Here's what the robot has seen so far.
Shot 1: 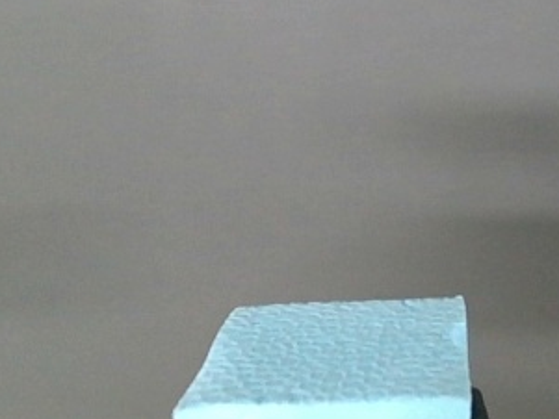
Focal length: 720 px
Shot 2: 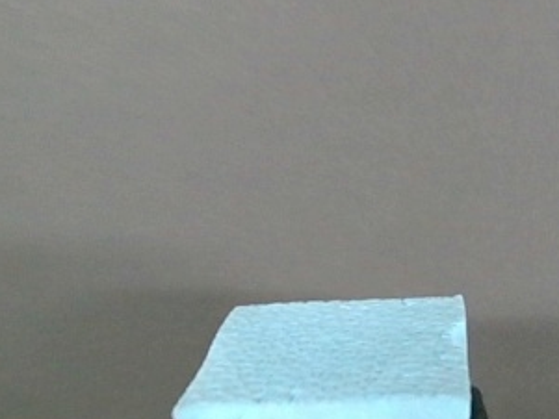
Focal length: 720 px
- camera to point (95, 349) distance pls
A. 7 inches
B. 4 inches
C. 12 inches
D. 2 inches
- C
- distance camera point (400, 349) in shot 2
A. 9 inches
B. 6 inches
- B
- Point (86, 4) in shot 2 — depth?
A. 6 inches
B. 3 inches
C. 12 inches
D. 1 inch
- C
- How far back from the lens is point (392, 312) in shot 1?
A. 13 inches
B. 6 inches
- B
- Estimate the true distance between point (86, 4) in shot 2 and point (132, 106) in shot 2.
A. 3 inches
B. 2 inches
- B
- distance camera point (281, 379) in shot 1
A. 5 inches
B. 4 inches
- A
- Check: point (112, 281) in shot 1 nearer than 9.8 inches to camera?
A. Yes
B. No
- B
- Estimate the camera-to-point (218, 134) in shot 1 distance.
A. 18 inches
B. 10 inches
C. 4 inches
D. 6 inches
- A
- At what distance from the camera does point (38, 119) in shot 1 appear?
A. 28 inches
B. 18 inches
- B
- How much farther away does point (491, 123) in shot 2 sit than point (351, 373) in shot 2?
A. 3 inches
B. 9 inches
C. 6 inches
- C
